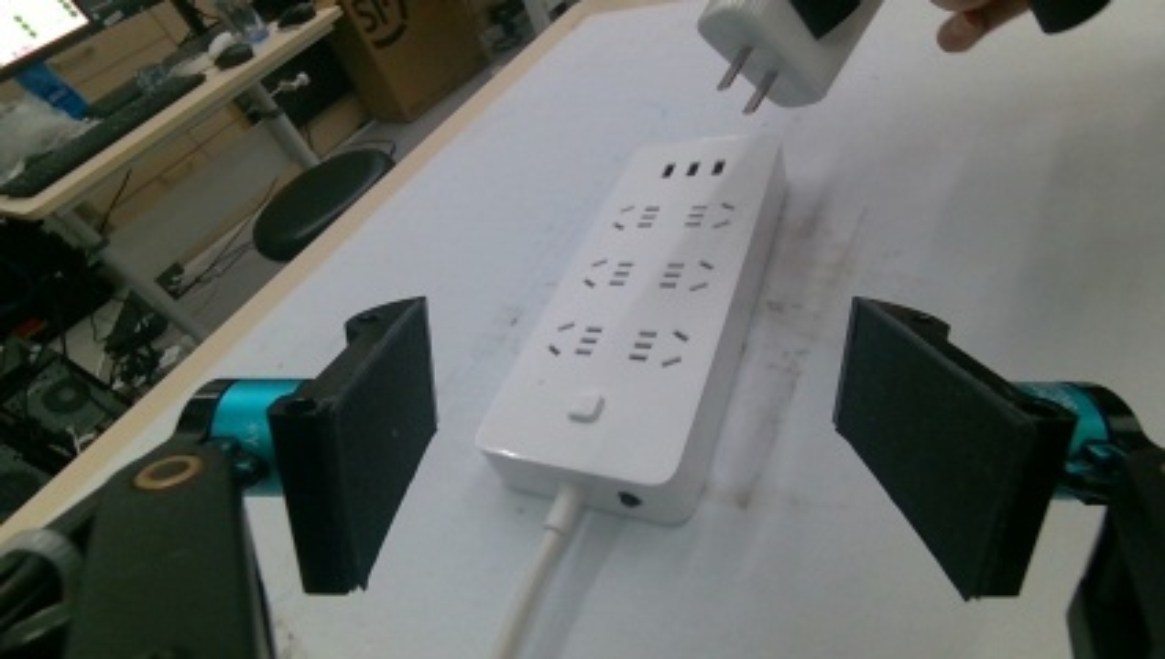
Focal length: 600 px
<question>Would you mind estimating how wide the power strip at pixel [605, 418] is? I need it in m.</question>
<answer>0.088 meters</answer>
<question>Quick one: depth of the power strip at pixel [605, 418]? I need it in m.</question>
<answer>0.222 meters</answer>
